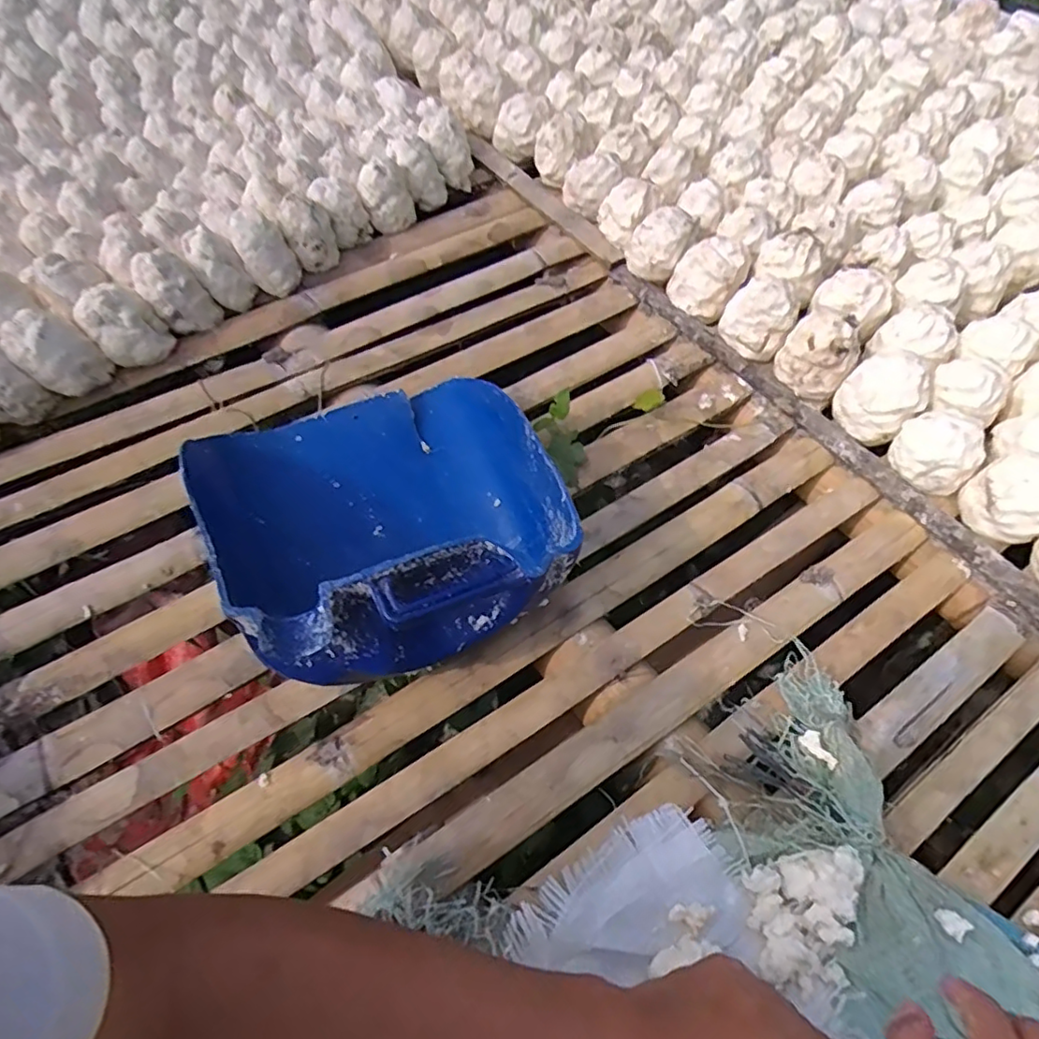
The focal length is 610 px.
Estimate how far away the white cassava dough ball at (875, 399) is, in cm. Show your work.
Opposite edges: (846, 432), (920, 359)
Physical size ≈ 12.0 cm
Size in pixels = √((920 − 846)² + (432 − 359)²) = 104 px
Depth = focal length × physical size / size in pixels = 610 × 12.0 / 104 = 70.4 cm
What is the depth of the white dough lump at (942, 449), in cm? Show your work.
Opposite edges: (886, 455), (986, 455)
Physical size ≈ 10.9 cm
Size in pixels = 986 − 886 = 100 px
Depth = focal length × physical size / size in pixels = 610 × 10.9 / 100 = 66.5 cm
